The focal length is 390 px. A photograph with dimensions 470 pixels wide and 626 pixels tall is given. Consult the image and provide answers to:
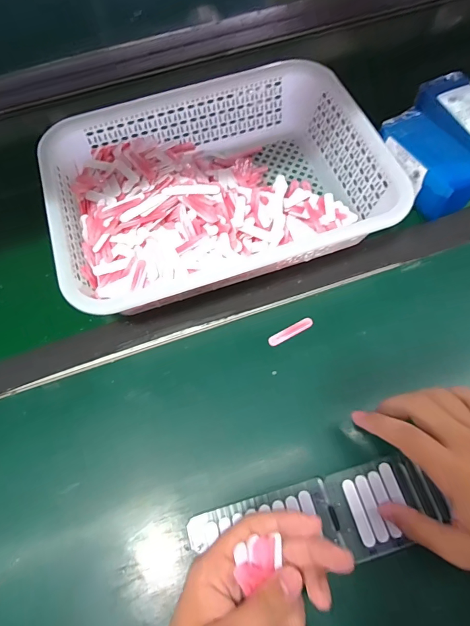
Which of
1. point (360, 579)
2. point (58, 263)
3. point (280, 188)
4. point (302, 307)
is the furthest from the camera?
point (280, 188)

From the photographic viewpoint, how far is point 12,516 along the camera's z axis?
0.348 m

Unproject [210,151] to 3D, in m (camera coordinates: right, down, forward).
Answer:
(-0.034, -0.219, 0.525)

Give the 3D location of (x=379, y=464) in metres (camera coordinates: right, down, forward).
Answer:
(0.127, 0.133, 0.356)

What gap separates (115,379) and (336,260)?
27.6cm

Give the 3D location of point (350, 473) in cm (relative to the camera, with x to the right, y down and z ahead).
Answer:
(10.1, 14.2, 35.6)

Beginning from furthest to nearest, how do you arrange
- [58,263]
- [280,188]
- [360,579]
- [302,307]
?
[280,188] → [302,307] → [58,263] → [360,579]

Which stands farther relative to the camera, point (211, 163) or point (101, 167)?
point (211, 163)

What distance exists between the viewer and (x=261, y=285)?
439 millimetres

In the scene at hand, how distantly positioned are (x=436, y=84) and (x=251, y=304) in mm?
361

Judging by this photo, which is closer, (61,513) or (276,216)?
(61,513)

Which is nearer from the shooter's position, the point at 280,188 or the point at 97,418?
the point at 97,418

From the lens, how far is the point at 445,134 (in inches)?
18.32

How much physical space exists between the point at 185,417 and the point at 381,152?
0.344 meters

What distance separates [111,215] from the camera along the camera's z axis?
0.431m

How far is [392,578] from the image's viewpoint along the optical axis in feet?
1.070

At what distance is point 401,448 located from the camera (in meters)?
0.303

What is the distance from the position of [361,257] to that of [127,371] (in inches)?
11.36

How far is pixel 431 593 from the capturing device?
1.052ft

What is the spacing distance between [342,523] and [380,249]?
292mm

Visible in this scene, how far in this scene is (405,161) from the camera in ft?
1.506

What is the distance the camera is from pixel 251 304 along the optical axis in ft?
1.415

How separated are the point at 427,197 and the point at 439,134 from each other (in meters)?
0.079
